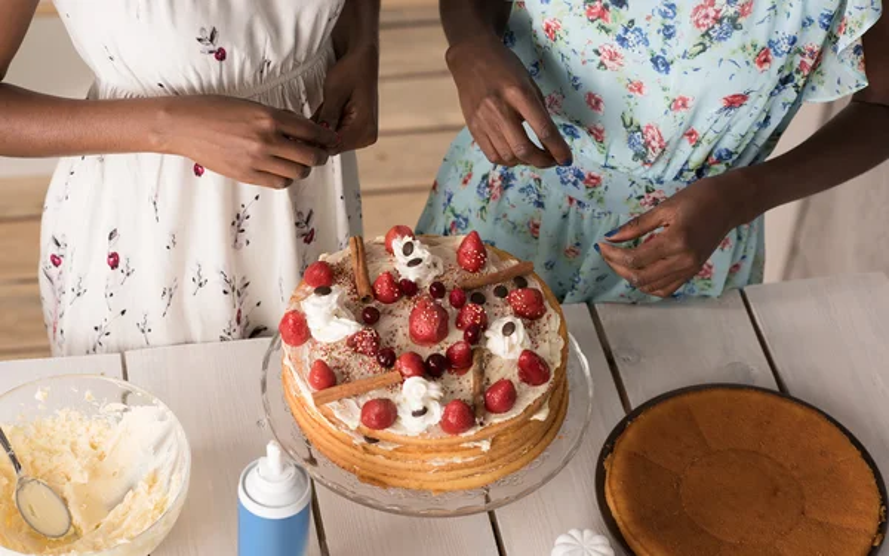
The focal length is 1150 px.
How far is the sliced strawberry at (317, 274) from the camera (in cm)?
138.3
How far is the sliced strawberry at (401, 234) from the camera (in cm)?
143.2
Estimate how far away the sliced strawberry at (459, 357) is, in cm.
129.0
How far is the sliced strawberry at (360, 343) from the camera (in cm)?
129.8
